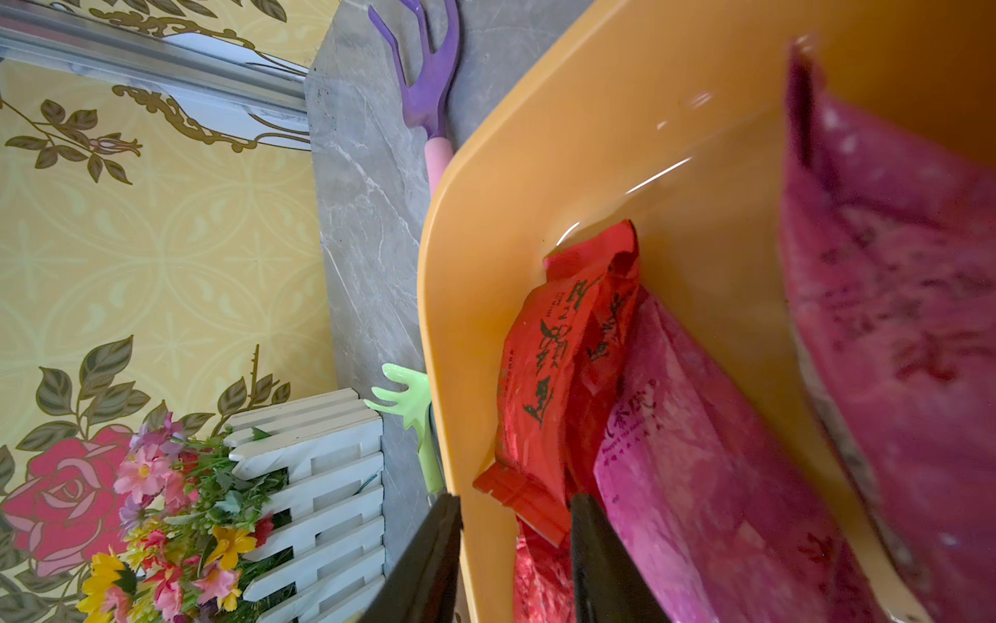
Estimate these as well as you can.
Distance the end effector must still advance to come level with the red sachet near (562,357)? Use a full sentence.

The forward offset of the red sachet near (562,357) from the gripper's fingertips along the approach axis is 3.6 centimetres.

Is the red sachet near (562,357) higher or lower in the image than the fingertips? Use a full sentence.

In the image, the red sachet near (562,357) appears higher than the fingertips.

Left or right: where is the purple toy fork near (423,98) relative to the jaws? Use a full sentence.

The lateral correction needed for the purple toy fork near (423,98) is to the left.

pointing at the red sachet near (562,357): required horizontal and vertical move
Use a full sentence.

To center the red sachet near (562,357) on the tool axis, the gripper moves 1.8 centimetres right and 2.3 centimetres up.

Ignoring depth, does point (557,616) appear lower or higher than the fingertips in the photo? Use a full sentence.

In the photo, point (557,616) appears lower than the fingertips.

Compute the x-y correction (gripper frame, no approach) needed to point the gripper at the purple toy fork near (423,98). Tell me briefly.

It's 5.9 centimetres left and 10.3 centimetres up.

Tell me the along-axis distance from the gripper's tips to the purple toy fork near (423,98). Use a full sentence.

Projected onto the approach axis, the distance from the fingertips to the purple toy fork near (423,98) comes to 20.8 centimetres.

